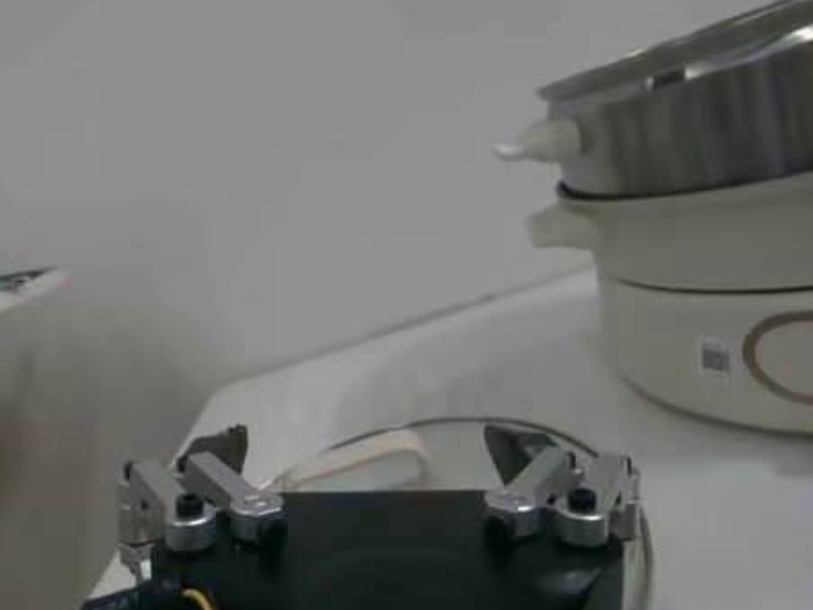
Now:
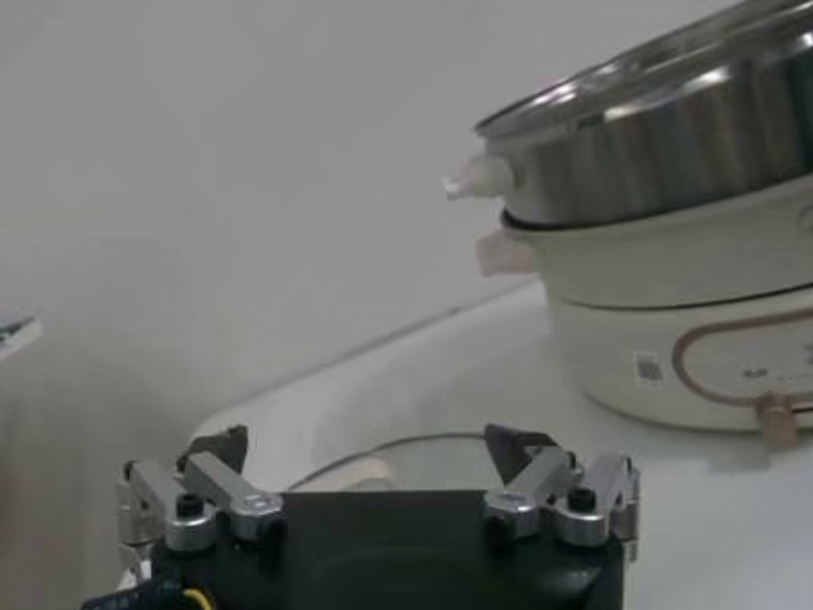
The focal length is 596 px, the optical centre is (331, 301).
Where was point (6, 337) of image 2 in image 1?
[26, 280]
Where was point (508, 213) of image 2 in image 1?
[565, 185]
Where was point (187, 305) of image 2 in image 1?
[212, 268]
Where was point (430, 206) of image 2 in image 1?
[473, 186]
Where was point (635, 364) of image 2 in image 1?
[699, 353]
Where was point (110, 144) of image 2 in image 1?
[148, 96]
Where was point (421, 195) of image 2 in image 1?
[464, 173]
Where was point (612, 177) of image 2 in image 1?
[699, 139]
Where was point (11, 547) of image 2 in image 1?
[15, 500]
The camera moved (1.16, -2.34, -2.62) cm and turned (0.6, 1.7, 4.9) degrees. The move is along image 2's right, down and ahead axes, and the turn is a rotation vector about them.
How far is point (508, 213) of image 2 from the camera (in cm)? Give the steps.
Same point in image 1: (565, 185)
Lens distortion: small
Corrected for the turn = (565, 185) rotated by (-0.6, -1.7, -4.9) degrees = (534, 174)
Parallax in y = 174 - 213 = -39 px
Pixels from centre = 174 - 301 = -127 px
Depth = (focal length * move down - pixels from centre * move ahead) / parallax = (596 * (-2.34) - (-127) * (-2.62)) / (-39) = (-1394.64 - 332.74) / (-39) = -1727.38 / (-39) = 44.3 cm
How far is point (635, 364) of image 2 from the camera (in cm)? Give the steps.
Same point in image 1: (699, 353)
Lens distortion: small
Corrected for the turn = (699, 353) rotated by (-0.6, -1.7, -4.9) degrees = (679, 328)
Parallax in x = 679 - 635 = 44 px
Pixels from centre = 679 - 331 = 348 px
Depth = (focal length * move right - pixels from centre * move ahead) / parallax = (596 * 1.16 - 348 * (-2.62)) / 44 = (691.36 - (-911.76)) / 44 = 1603.12 / 44 = 36.4 cm
